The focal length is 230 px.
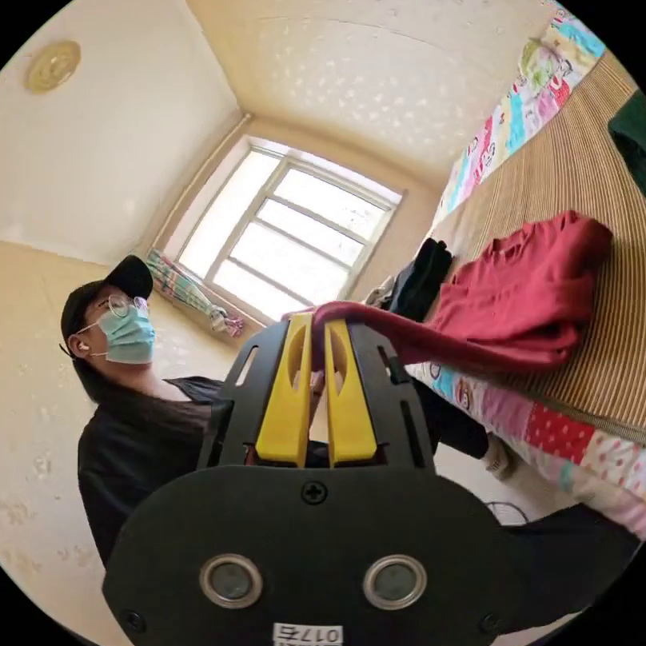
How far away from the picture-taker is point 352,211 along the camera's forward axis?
85.12 inches

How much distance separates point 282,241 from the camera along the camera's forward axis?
86.76 inches

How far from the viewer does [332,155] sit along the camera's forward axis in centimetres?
198.5

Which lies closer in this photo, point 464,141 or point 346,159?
point 464,141

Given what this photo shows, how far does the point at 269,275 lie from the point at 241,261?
36.4 centimetres

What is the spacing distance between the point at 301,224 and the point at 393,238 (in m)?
0.938

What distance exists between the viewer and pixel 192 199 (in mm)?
1994

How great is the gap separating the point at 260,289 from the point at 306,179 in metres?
1.320

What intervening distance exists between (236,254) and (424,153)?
212.3 cm

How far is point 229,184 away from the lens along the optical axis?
2230 millimetres

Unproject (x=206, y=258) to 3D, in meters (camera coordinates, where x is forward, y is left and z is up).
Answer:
(2.230, 1.275, 0.705)

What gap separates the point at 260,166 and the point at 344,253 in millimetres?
1480

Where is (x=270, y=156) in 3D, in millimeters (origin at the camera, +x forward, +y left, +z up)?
(2200, 605, 1962)

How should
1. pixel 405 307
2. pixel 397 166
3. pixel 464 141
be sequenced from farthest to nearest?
pixel 397 166
pixel 464 141
pixel 405 307

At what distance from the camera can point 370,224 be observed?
2.158 m

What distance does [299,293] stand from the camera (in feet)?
7.174

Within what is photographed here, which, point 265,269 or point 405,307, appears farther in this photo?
point 265,269

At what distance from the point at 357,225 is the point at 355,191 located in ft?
1.261

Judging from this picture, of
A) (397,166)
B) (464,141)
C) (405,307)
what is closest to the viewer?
(405,307)

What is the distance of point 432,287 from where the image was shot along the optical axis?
864 millimetres

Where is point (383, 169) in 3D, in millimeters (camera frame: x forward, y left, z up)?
(1964, -630, 1570)

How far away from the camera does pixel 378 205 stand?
6.946 ft

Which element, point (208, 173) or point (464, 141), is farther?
point (208, 173)
